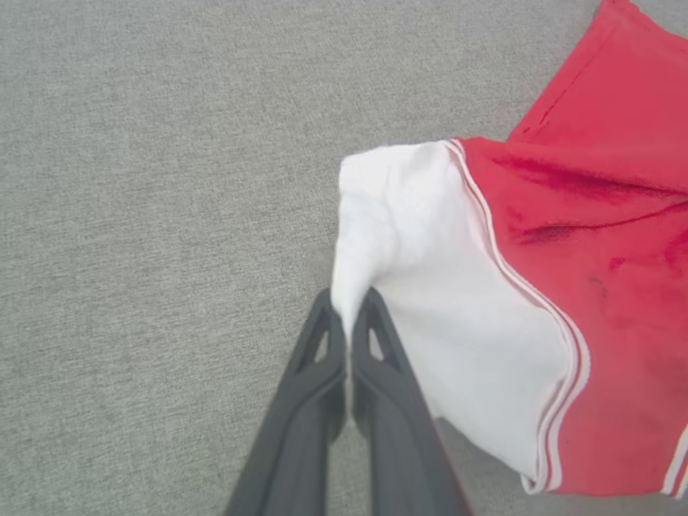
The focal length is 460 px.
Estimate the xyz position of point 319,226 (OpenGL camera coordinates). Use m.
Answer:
(-0.012, 0.016, -0.239)

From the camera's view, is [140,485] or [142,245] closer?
[140,485]

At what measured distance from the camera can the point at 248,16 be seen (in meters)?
0.311

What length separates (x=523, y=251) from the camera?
23.3cm

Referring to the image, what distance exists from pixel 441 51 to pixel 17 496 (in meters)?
0.327

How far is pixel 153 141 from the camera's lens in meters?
0.253

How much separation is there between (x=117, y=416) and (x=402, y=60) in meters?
0.257

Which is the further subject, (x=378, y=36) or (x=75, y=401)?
(x=378, y=36)

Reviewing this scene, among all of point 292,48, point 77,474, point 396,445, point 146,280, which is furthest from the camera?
point 292,48

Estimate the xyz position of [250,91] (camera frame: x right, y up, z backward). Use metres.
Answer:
(-0.054, 0.097, -0.275)

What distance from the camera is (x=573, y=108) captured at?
0.294m

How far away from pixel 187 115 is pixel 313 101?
2.82 inches

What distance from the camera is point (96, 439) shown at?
0.625 ft

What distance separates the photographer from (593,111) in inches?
11.58

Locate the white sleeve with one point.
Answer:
(444,320)

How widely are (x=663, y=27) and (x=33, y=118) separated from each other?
446 mm

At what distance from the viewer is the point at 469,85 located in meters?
0.295

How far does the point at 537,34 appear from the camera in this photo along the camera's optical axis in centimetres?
32.9
